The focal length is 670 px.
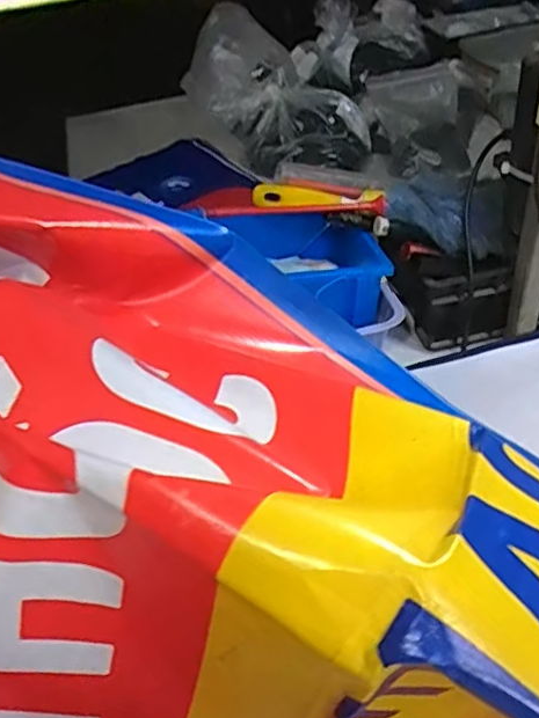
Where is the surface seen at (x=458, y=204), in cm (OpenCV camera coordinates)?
(25.3, -20.4, 91.4)

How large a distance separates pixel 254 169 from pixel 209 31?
2.020 feet

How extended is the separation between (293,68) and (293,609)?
6.073ft

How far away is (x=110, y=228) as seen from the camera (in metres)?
0.460

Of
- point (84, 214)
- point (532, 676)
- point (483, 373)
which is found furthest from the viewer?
point (483, 373)

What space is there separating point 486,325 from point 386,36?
1.216 meters

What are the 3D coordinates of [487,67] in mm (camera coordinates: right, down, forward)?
(546, -720, 1746)

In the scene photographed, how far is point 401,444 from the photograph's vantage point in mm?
348

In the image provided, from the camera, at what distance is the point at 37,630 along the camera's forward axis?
0.322m

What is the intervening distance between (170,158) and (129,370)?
55.86 inches

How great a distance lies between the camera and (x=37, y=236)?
0.422m

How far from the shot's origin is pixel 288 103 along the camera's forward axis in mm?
1620

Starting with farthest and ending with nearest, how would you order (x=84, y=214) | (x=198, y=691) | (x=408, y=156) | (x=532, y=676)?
1. (x=408, y=156)
2. (x=84, y=214)
3. (x=198, y=691)
4. (x=532, y=676)

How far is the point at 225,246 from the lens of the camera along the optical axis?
0.536 meters

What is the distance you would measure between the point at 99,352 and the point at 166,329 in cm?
14.0

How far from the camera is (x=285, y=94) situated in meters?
1.617

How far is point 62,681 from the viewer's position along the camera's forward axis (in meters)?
0.347

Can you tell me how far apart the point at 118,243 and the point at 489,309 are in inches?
24.45

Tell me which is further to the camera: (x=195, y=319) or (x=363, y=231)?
(x=363, y=231)

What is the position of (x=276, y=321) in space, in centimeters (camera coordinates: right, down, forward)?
(0.6, -2.9, 54.3)

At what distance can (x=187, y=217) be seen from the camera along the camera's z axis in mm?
507

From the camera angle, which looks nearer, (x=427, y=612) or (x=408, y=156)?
(x=427, y=612)

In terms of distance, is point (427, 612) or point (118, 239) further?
point (118, 239)
